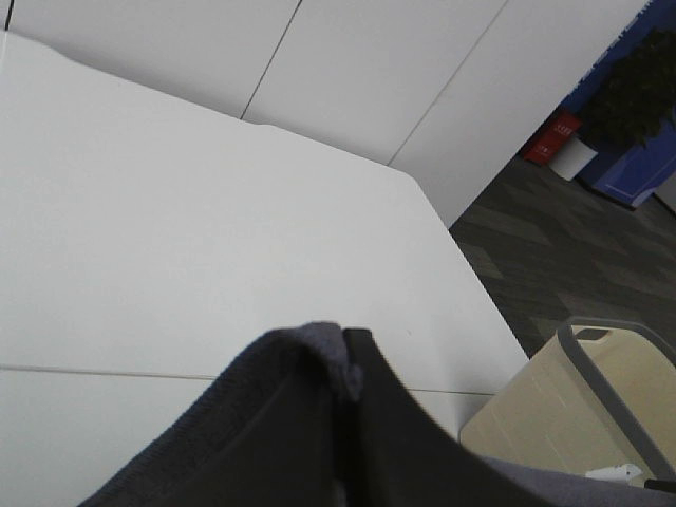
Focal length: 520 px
Taking depth into account, the surface at (x=657, y=146) and the surface at (x=651, y=280) are 171.8 centimeters apart.
The depth of the surface at (x=456, y=170) is 138.8 centimeters.
Measured from the camera, the farther of the surface at (x=651, y=280) and the surface at (x=125, y=82) is the surface at (x=651, y=280).
The z-distance from the camera to the surface at (x=139, y=76) is 92.8 centimeters.
